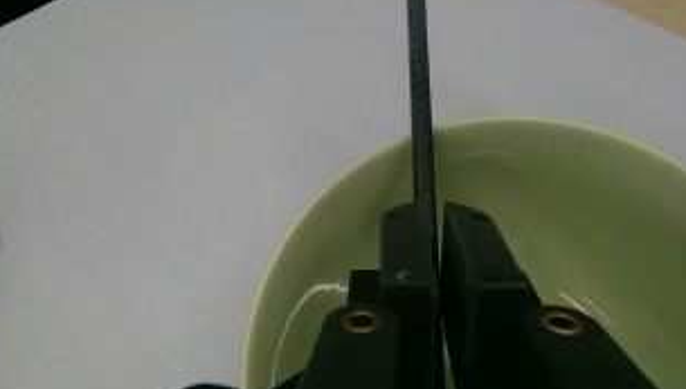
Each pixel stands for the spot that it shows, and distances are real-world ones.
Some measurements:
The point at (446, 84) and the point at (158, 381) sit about 18.3 cm from each other.
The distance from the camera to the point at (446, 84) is 24.4 cm.
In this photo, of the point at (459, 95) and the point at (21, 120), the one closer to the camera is the point at (459, 95).
